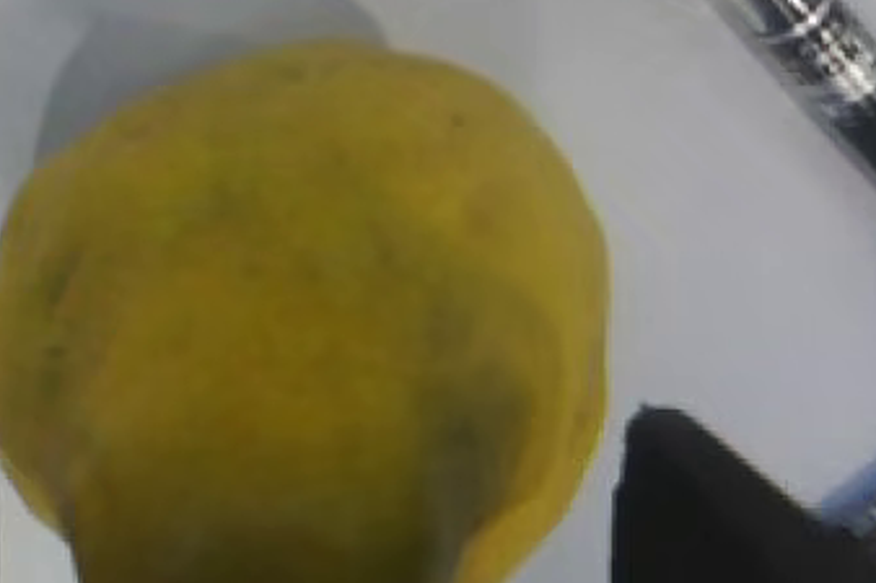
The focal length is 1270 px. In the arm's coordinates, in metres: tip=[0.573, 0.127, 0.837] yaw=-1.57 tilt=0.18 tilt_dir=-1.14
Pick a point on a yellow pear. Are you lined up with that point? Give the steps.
Yellow pear: at (291, 327)
Spot straight below the gripper: (307, 504)
Offset right in the image: about -0.002 m
Offset up in the image: about 0.021 m
Image right, in the arm's axes = (cos(yaw), sin(yaw)) = (cos(-1.57), sin(-1.57)) = (0.001, -1.000)
Image up, in the arm's axes = (-sin(yaw), cos(yaw)) = (1.000, 0.001)
Move = offset right * image right + offset up * image up = -0.002 * (0.001, -1.000) + 0.021 * (1.000, 0.001) = (0.021, 0.002) m
New position = tip + move = (0.573, 0.127) + (0.021, 0.002) = (0.594, 0.129) m
Length of the move = sqrt(0.021^2 + 0.002^2) = 0.021 m
Lined up (within 0.02 m)? 0.021 >= 0.02, so no
